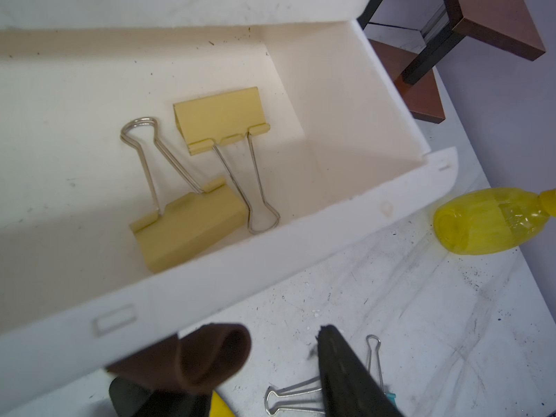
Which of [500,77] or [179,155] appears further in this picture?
[500,77]

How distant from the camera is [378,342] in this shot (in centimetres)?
31.2

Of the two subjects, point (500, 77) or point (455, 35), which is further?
point (500, 77)

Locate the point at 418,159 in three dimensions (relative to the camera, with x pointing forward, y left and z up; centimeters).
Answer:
(10.3, -6.1, 2.0)

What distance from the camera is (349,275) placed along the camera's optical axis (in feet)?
1.08

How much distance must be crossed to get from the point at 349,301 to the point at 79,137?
0.32 metres

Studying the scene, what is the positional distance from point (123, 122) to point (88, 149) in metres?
0.02

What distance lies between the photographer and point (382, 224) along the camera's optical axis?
87 mm

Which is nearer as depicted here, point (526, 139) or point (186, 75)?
point (186, 75)

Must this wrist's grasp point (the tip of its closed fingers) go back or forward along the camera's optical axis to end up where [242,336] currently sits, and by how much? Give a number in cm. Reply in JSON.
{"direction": "back", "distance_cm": 2.0}

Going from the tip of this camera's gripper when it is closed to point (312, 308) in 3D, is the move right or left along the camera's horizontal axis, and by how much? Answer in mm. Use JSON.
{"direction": "right", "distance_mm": 46}

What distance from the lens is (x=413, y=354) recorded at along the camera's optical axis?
1.057 feet

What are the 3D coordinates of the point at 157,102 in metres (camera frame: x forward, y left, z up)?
(0.130, 0.068, 0.056)

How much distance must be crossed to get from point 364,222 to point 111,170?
4.85 inches

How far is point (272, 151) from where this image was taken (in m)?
0.15

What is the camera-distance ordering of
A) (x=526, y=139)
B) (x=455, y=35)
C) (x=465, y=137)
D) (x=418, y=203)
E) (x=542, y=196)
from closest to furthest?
1. (x=418, y=203)
2. (x=542, y=196)
3. (x=455, y=35)
4. (x=526, y=139)
5. (x=465, y=137)

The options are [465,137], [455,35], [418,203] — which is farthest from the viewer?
[465,137]

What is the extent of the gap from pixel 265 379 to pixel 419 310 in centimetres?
23.7

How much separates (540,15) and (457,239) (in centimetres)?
38.6

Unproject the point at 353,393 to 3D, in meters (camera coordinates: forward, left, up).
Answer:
(0.063, -0.020, -0.046)

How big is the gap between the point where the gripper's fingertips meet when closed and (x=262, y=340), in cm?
20.1

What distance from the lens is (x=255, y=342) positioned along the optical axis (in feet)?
0.89

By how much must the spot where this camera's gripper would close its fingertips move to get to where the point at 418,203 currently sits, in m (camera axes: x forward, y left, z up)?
(-0.002, -0.058, 0.051)

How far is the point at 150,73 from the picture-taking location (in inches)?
5.13

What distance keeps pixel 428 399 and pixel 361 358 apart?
0.339 feet

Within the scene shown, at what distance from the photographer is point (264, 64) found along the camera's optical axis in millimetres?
155

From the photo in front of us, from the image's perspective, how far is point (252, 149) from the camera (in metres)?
0.14
